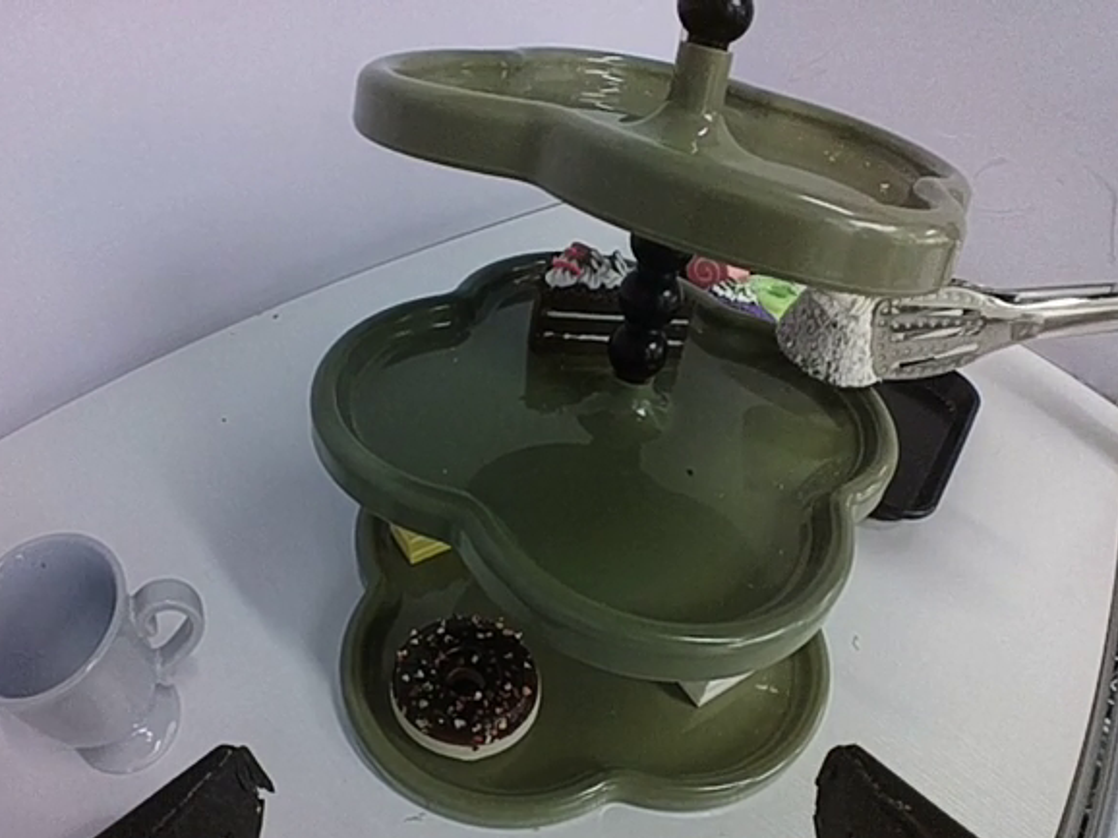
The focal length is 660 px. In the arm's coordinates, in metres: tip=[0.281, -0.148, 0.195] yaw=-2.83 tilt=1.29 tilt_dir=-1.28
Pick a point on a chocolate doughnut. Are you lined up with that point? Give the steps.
Chocolate doughnut: at (465, 691)
Where the gripper would land, going straight down: below the picture
Gap right in the picture: about -0.024 m
Gap up in the picture: about 0.104 m
Picture right, in the arm's axes = (cos(yaw), sin(yaw)) = (cos(-2.83), sin(-2.83)) = (-0.952, -0.307)
Picture up, in the arm's axes = (-sin(yaw), cos(yaw)) = (0.307, -0.952)
Move = gap right * picture right + gap up * picture up = -0.024 * (-0.952, -0.307) + 0.104 * (0.307, -0.952) = (0.055, -0.092) m
New position = tip + move = (0.281, -0.148) + (0.055, -0.092) = (0.336, -0.240) m
Length of the move = sqrt(0.055^2 + (-0.092)^2) = 0.107 m
Lined up (within 0.02 m)? 0.107 >= 0.02, so no
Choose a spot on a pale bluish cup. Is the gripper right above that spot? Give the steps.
Pale bluish cup: at (55, 649)
Where the gripper would land, going straight down: below the picture
Gap right in the picture: about -0.224 m
Gap up in the picture: about 0.088 m
Picture right, in the arm's axes = (cos(yaw), sin(yaw)) = (cos(-2.83), sin(-2.83)) = (-0.952, -0.307)
Picture up, in the arm's axes = (-sin(yaw), cos(yaw)) = (0.307, -0.952)
Move = gap right * picture right + gap up * picture up = -0.224 * (-0.952, -0.307) + 0.088 * (0.307, -0.952) = (0.240, -0.015) m
New position = tip + move = (0.281, -0.148) + (0.240, -0.015) = (0.521, -0.163) m
Length of the move = sqrt(0.240^2 + (-0.015)^2) = 0.240 m
Lined up (within 0.02 m)? 0.240 >= 0.02, so no
